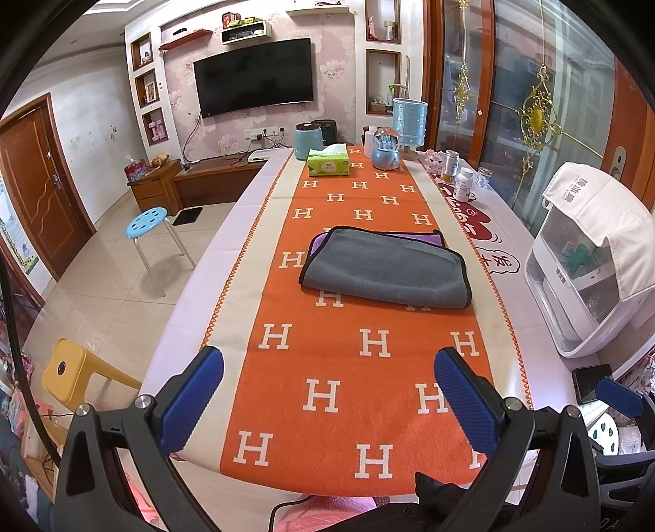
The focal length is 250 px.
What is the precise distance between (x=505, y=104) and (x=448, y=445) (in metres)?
1.05

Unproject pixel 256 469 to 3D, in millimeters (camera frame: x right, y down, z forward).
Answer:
(-85, 235, 234)

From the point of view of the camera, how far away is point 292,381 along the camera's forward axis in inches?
12.73

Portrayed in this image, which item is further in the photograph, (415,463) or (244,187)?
(244,187)

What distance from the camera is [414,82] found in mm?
1528

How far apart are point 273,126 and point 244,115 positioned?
31.1 centimetres

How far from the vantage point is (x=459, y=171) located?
32.04 inches

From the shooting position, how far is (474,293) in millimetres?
417

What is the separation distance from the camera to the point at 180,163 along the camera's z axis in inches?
83.95

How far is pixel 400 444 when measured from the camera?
25.3 centimetres

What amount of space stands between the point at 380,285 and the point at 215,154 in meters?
2.54

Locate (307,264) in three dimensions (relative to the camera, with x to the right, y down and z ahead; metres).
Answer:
(-0.032, -0.022, 0.439)

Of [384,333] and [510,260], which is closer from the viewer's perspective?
[384,333]

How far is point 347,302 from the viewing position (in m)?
0.42

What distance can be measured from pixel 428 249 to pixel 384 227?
0.406ft

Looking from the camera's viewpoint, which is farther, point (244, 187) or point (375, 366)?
point (244, 187)

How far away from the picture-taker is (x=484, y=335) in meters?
0.35
